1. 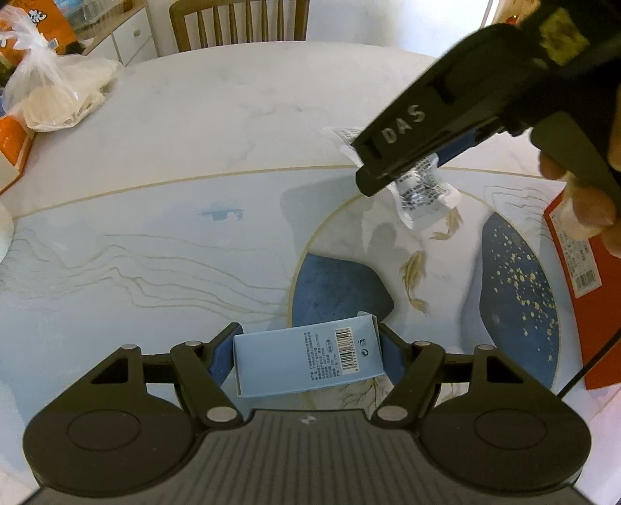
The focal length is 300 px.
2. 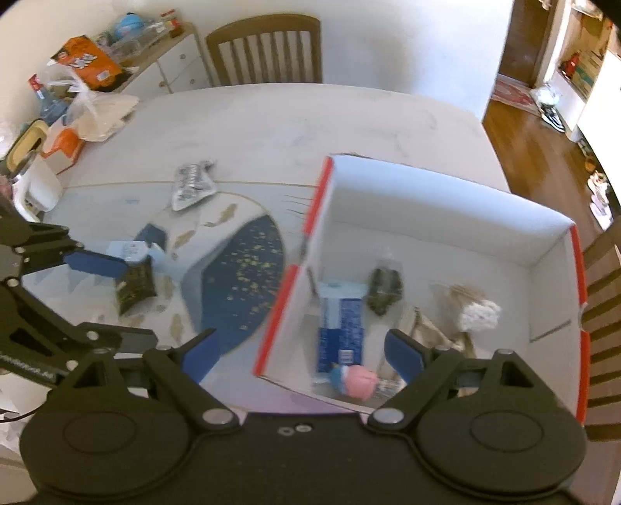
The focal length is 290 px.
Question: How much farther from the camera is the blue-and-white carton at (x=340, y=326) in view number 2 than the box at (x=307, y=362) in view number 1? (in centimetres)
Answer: 12.8

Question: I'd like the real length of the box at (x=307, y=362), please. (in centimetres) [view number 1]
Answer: 6.5

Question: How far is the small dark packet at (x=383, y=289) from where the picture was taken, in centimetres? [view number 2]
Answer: 25.8

